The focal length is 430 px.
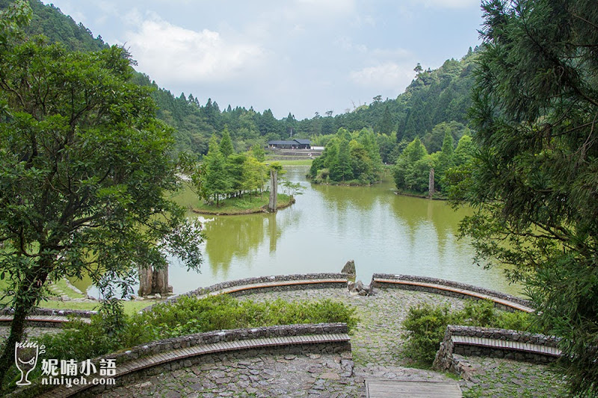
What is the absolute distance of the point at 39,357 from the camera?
5.41 m

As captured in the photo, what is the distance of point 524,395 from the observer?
5.47 m

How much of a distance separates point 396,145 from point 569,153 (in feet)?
190

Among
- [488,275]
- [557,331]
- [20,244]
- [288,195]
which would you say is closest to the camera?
[557,331]

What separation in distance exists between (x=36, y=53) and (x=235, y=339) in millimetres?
4593

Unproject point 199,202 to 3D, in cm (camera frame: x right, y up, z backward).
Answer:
(-712, -27, -3089)

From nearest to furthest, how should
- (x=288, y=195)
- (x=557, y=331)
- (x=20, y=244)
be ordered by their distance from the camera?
(x=557, y=331) < (x=20, y=244) < (x=288, y=195)

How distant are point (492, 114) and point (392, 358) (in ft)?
14.2

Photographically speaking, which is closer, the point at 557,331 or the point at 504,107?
the point at 557,331

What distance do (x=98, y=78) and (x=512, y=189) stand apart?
15.9 ft

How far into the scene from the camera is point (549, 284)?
4230 mm

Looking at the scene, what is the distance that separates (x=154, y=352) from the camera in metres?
5.87

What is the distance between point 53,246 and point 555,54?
19.0 ft

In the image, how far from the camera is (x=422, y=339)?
7195 millimetres

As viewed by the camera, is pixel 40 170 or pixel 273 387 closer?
pixel 40 170

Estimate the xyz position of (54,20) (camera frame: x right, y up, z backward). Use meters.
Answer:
(-27.13, 19.80, -47.97)

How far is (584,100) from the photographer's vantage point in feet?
14.6

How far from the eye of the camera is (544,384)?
5.81 m

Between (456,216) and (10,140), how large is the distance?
26546mm

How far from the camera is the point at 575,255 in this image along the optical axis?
4.44 metres

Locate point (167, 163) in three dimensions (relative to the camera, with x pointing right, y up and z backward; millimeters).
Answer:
(-1629, 434, -5344)

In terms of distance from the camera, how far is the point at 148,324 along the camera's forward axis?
6715 millimetres
